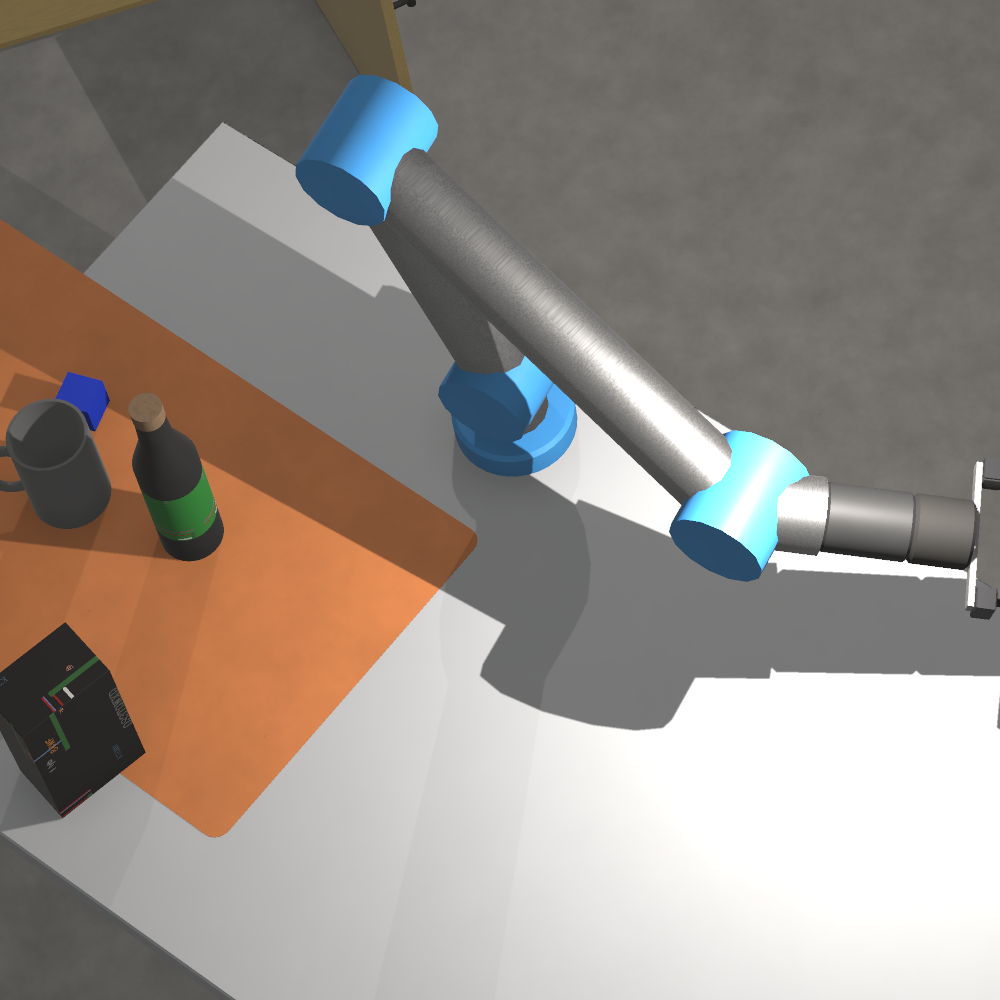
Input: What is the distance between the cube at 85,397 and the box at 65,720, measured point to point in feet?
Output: 1.3 ft
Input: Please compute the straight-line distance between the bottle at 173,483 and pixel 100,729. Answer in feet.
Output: 0.8 ft
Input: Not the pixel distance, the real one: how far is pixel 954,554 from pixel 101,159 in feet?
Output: 6.0 ft
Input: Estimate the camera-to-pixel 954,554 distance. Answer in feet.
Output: 11.0 ft
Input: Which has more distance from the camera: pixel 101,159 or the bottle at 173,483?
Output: Pixel 101,159
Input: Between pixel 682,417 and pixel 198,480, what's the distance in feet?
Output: 1.6 ft
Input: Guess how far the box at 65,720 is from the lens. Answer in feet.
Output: 11.3 ft
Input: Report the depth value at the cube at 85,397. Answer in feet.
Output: 12.2 ft
